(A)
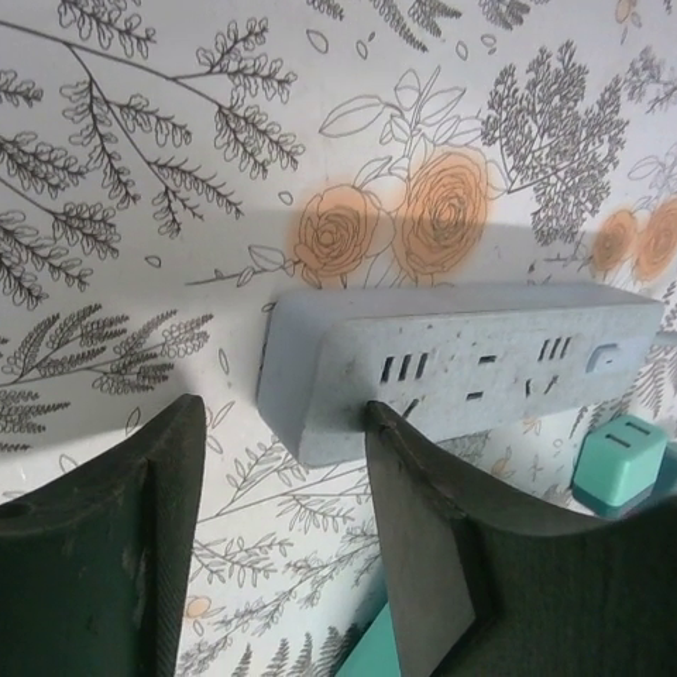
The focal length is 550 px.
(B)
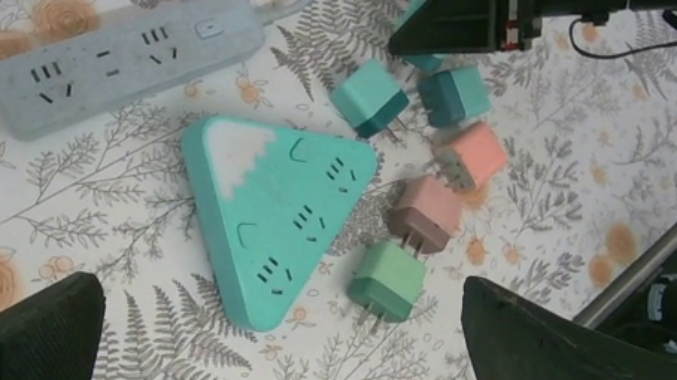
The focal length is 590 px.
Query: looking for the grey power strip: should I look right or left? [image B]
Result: left
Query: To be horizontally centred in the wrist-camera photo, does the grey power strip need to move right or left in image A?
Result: left
